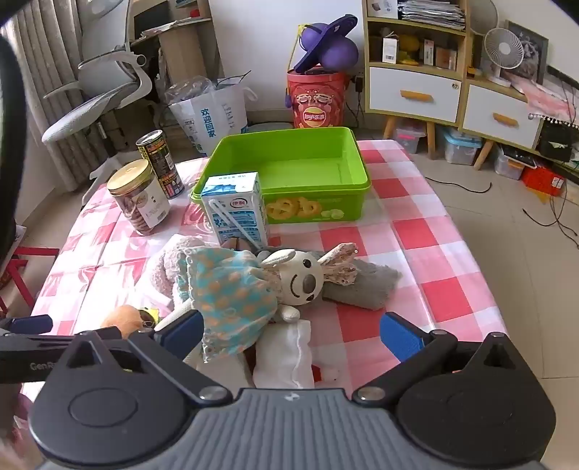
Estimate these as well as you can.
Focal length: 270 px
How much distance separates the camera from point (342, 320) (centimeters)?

28.4

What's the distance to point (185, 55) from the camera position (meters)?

1.059

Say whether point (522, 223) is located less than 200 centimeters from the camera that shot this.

Yes

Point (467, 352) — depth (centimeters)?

7.4

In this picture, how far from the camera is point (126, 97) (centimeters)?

90.0

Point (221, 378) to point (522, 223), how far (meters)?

1.108

